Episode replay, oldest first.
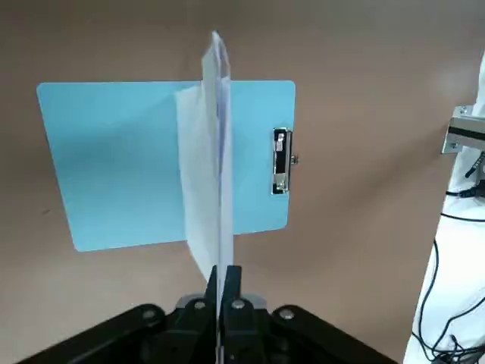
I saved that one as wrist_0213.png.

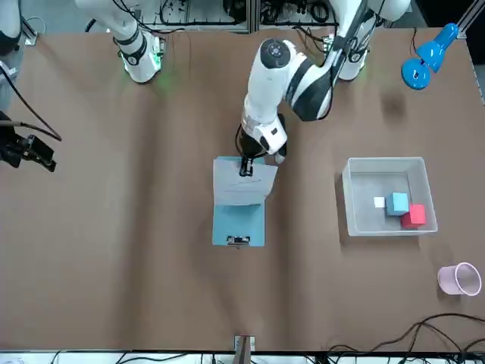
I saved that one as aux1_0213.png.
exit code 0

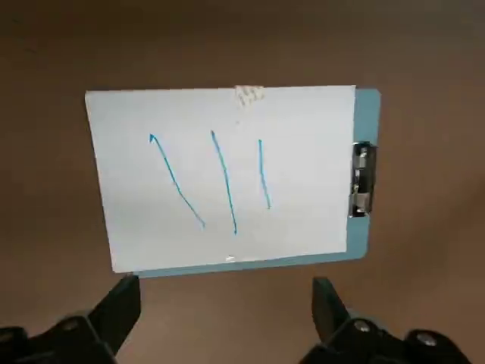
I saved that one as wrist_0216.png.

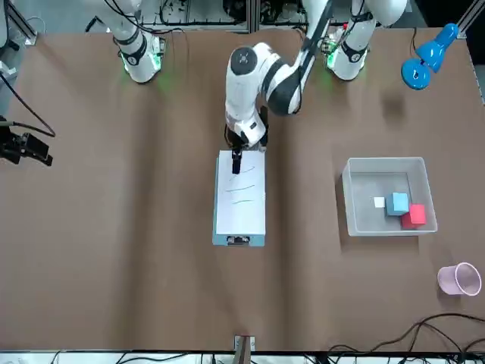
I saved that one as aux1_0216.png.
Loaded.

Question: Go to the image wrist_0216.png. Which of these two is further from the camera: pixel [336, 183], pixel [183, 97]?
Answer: Pixel [336, 183] is more distant.

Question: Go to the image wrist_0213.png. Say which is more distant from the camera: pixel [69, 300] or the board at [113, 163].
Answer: Pixel [69, 300] sits farther back.

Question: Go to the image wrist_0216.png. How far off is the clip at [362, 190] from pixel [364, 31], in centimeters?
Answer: Straight line: 18.7 centimeters.

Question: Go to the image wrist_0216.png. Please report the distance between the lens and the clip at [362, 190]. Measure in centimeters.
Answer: 37.8 centimeters from the camera.

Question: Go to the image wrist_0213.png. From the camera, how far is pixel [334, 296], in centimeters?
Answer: Its depth is about 55.7 centimeters.

